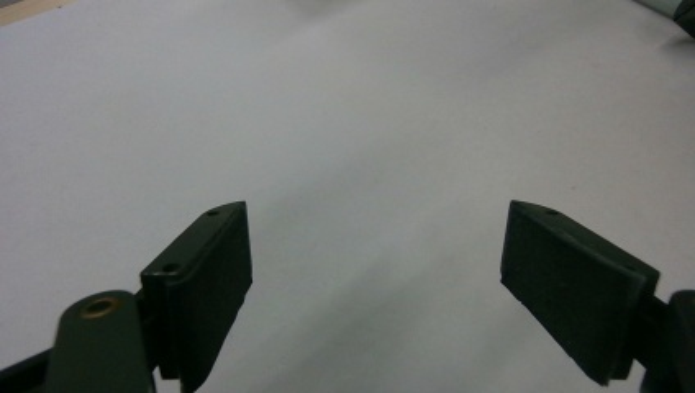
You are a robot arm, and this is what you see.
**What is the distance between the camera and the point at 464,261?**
15.2 centimetres

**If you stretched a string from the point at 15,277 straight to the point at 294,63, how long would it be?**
18.5 centimetres

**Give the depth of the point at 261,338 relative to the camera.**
13.9 centimetres

